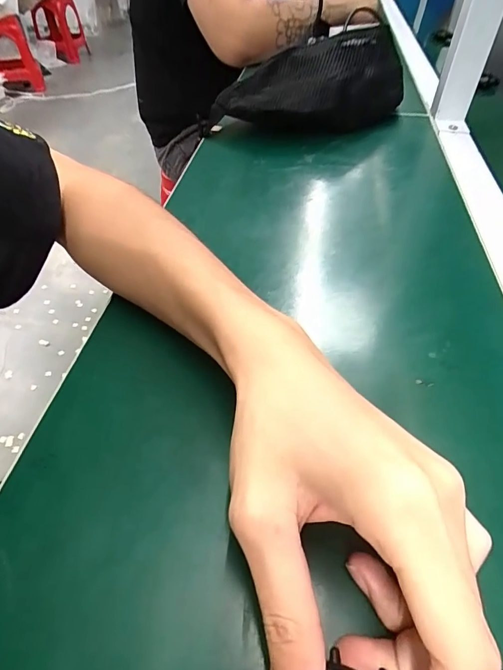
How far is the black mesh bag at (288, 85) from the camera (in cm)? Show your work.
Opposite edges: (199, 127), (400, 60)
True span ≈ 26.8 cm
Apparent span = √((400 - 199)² + (127 - 60)²) = 212 px
Focal length ≈ 400 px
Depth = focal length · true span / apparent span = 400 · 26.8 / 212 = 50.6 cm
